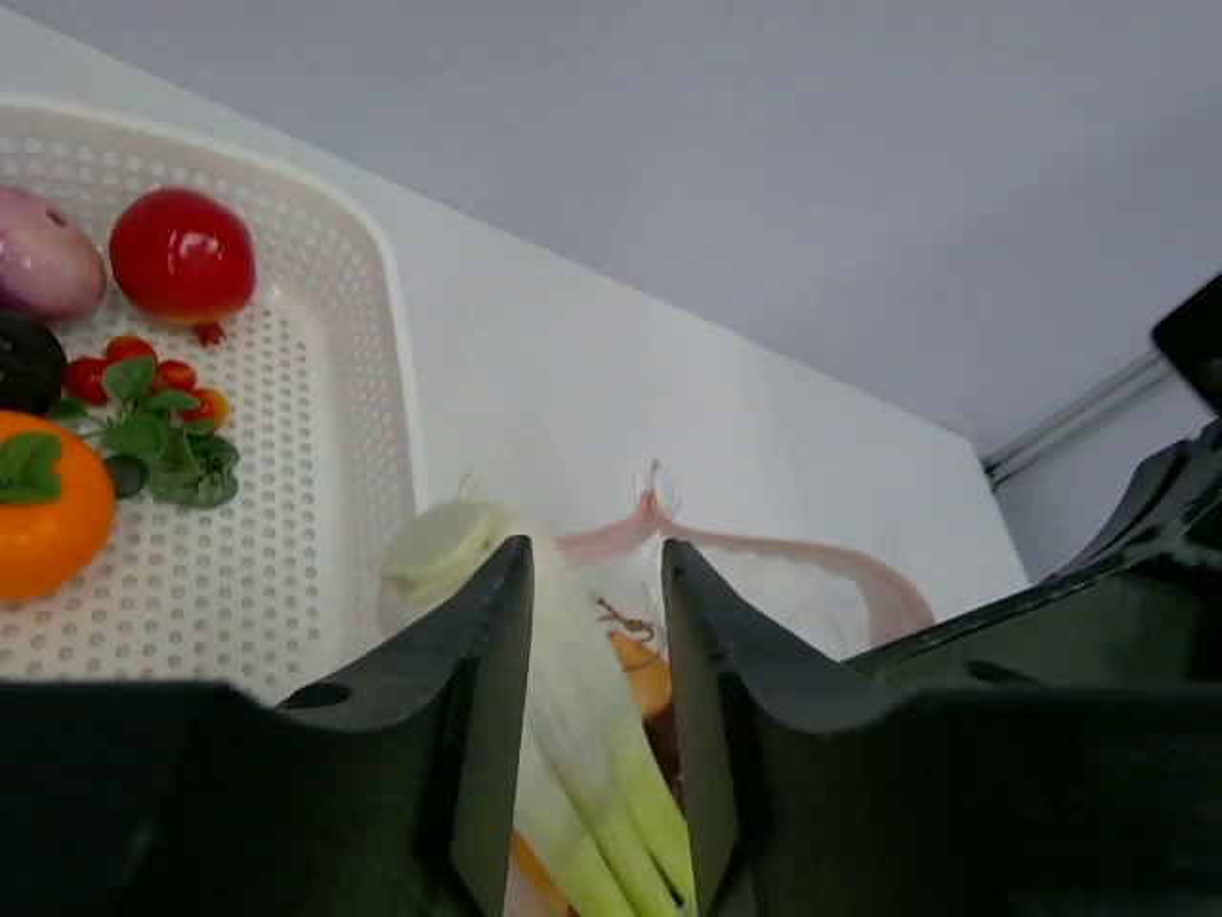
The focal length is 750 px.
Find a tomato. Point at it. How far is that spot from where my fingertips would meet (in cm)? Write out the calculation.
Where the fingertips would meet: at (604, 562), depth ~ 14.9 cm
Tomato: at (182, 255), depth ~ 41.0 cm
Forward = object depth - fingertip depth = 41.0 - 14.9 = 26.1 cm
Right of the fingertips ~ -23.8 cm
Down from the fingertips ~ -13.6 cm
Total distance = sqrt(forward**2 + right**2 + down**2) = sqrt(26.1**2 + (-23.8)**2 + (-13.6)**2) = 37.8 cm
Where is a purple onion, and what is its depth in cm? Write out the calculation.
Position in the image: (39, 258)
Edges: (53, 205), (53, 323)
Size in the image = 323 - 205 = 118 px
True size ~ 6.2 cm
Depth = focal length * true size / size in the image = 750 * 6.2 / 118 = 39.4 cm
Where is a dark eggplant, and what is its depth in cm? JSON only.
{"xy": [20, 362], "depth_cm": 34.3}
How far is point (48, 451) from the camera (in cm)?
32.0
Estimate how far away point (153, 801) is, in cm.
3.1
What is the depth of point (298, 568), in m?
0.41
